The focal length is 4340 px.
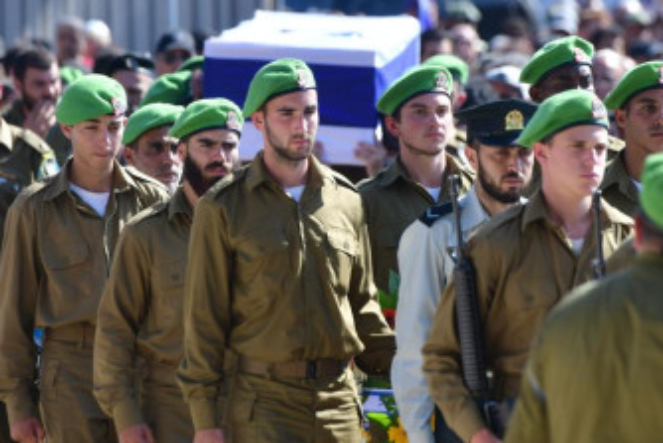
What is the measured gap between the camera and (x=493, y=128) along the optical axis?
48.8 feet

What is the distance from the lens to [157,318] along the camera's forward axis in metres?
15.7

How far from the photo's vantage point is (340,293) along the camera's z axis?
48.9ft

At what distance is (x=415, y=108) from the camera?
16.4 meters

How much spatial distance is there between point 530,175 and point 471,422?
304cm

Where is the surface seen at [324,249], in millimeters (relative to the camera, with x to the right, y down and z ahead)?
(-24, 95, 14884)

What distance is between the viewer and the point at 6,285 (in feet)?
55.4

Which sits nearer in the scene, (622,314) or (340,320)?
(622,314)

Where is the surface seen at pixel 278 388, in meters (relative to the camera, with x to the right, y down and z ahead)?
(-0.18, 0.56, 14.64)

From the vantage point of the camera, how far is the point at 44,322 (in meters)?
16.8

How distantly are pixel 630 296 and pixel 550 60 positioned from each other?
355 inches

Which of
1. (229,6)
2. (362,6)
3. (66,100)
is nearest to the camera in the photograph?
(66,100)

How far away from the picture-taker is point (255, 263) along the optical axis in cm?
1471

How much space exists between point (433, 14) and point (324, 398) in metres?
26.3

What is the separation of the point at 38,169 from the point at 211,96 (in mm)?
1458

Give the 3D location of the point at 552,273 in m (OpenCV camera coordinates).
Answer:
(0.68, 0.16, 13.42)

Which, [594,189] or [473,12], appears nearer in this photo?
[594,189]

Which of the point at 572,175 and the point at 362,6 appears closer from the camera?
the point at 572,175

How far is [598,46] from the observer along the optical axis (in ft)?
107

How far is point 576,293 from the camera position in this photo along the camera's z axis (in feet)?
34.9

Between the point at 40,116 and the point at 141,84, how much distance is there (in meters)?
0.90

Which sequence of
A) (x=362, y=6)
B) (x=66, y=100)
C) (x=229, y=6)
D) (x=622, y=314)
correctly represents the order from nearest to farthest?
(x=622, y=314), (x=66, y=100), (x=229, y=6), (x=362, y=6)

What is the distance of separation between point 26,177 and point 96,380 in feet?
18.2
